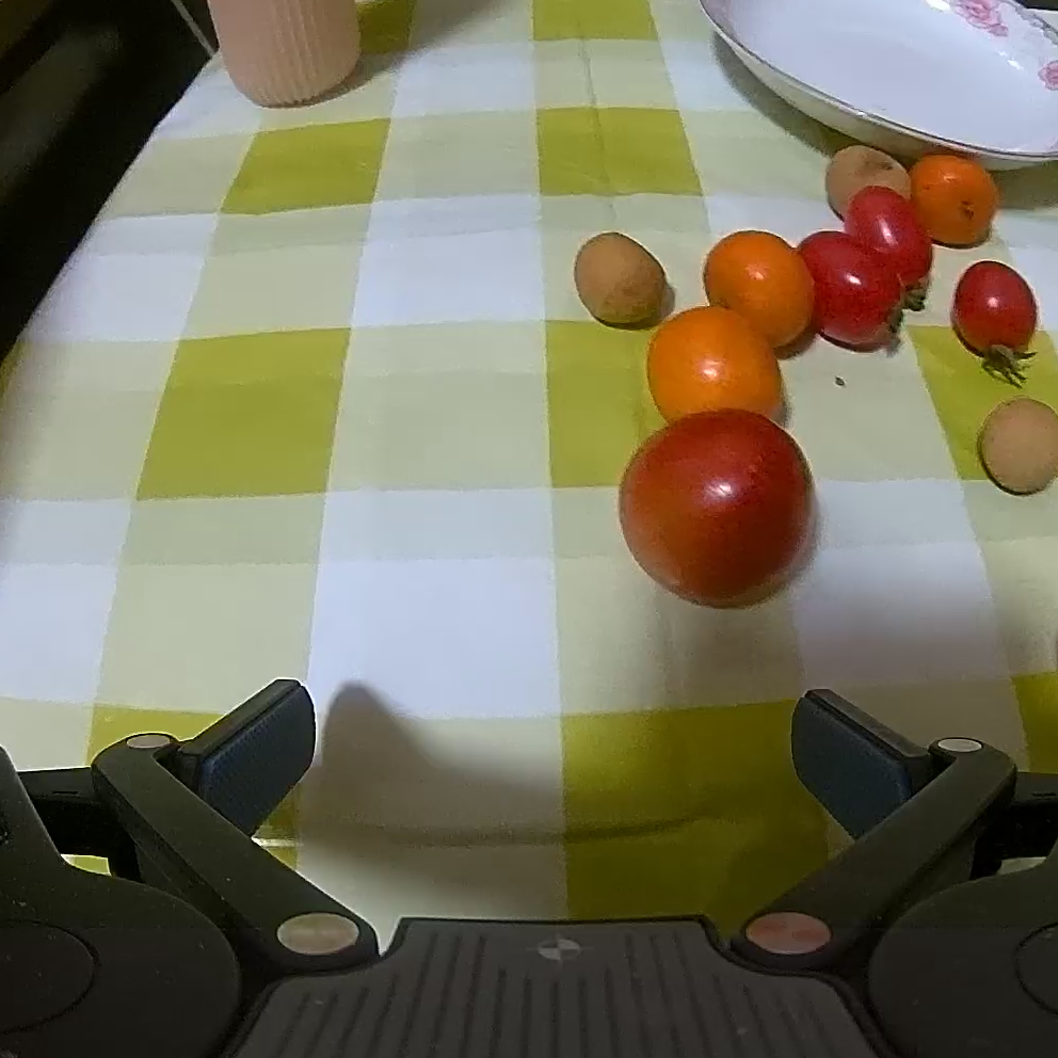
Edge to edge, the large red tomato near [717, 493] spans 4 centimetres.
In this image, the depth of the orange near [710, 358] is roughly 19 centimetres.
